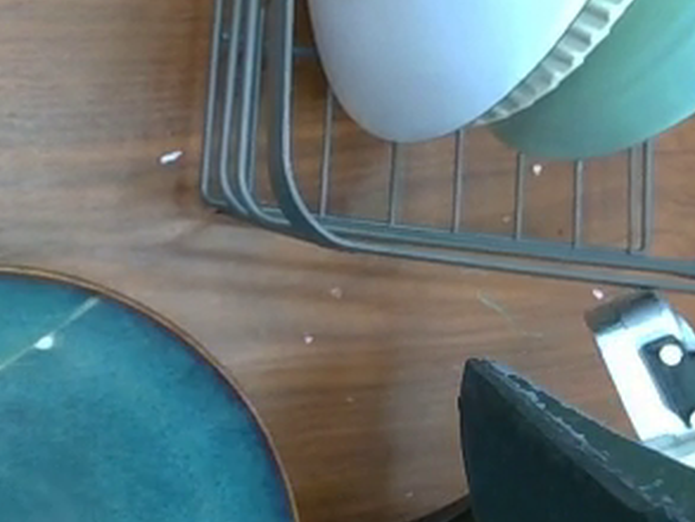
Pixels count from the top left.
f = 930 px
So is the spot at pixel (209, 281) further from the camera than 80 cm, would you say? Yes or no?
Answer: no
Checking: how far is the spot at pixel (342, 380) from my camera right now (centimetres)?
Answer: 37.1
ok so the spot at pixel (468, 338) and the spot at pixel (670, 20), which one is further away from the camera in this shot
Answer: spot at pixel (468, 338)
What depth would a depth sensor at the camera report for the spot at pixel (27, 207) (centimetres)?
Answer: 30.9
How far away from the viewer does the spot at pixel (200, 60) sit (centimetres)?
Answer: 34.5
